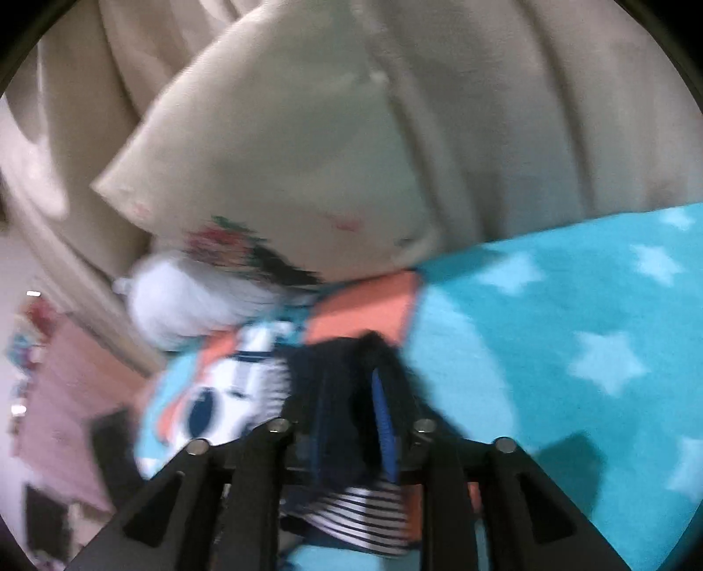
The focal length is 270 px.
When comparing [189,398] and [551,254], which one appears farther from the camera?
[189,398]

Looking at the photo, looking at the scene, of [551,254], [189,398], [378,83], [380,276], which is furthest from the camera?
[189,398]

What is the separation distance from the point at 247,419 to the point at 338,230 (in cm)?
22.1

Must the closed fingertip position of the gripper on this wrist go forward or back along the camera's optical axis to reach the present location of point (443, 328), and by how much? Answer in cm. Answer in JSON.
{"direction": "forward", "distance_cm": 7.6}

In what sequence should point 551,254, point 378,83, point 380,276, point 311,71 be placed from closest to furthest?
1. point 311,71
2. point 378,83
3. point 551,254
4. point 380,276

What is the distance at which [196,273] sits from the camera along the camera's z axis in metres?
0.367

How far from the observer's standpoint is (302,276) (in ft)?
0.917

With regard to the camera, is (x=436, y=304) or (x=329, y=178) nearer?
(x=329, y=178)

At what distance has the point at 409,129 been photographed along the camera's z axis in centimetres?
17.5

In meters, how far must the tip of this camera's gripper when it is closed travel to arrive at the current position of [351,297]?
0.170

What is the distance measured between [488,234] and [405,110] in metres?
0.153

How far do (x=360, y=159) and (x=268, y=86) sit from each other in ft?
0.267

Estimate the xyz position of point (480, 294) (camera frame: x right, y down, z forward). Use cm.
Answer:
(10.8, -0.5, 20.3)

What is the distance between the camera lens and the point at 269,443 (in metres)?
0.069

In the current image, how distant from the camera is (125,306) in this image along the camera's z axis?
502mm

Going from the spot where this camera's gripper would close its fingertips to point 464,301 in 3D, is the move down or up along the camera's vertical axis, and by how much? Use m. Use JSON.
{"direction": "up", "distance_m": 0.035}

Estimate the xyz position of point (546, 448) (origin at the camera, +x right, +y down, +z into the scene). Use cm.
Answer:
(11.4, 8.5, 10.6)

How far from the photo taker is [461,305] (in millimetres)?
208

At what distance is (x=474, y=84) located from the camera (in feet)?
0.447

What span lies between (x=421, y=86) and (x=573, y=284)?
19.0cm

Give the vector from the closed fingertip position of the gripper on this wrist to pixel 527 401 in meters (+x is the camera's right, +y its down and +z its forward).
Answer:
(0.110, 0.026, 0.003)

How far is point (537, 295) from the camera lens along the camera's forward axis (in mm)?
169

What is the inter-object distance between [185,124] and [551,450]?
0.311 metres

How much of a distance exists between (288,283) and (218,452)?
0.799ft

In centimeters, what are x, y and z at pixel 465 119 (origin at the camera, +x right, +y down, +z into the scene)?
(9.4, -14.6, 16.7)

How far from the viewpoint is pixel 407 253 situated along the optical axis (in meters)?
0.268

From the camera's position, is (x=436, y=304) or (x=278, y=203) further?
(x=436, y=304)
